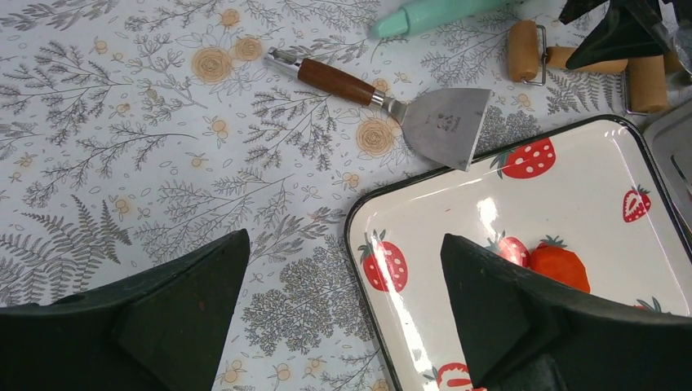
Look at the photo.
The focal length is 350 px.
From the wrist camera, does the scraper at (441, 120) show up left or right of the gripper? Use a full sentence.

Horizontally, the scraper at (441, 120) is offset from the gripper to the right.

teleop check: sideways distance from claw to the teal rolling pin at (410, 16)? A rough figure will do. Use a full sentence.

Lining my fingers up with the teal rolling pin at (410, 16) takes a sideways move of 7cm right.

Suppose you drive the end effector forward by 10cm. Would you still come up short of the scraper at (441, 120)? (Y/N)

Y.

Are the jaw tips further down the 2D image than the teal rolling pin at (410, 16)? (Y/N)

Y.

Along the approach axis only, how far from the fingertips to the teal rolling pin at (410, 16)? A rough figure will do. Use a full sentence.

In the gripper's forward direction, the gap from the tips to the teal rolling pin at (410, 16) measures 29cm.

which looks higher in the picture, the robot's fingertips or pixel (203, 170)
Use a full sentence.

Pixel (203, 170) is higher in the picture.

